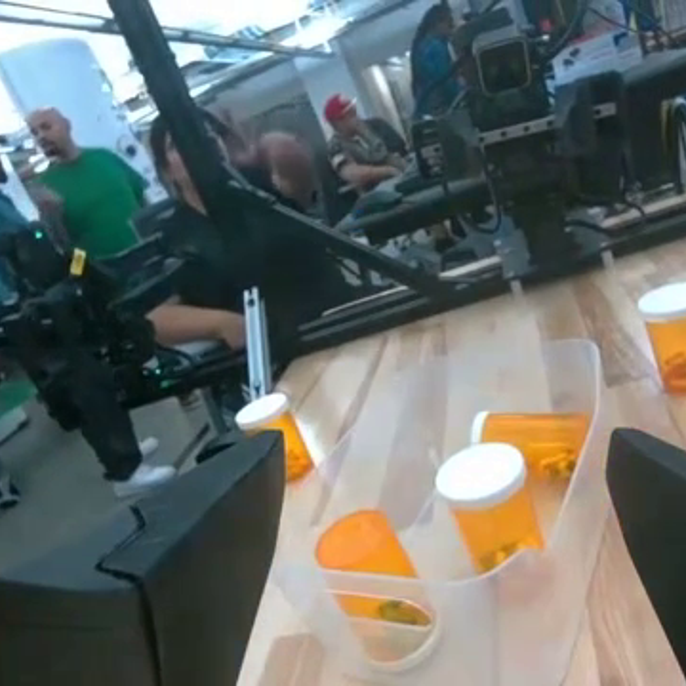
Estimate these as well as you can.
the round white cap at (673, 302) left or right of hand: right
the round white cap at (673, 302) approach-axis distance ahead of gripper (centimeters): 29.5
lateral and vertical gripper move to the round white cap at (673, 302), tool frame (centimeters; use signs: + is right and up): 17.4, -5.8
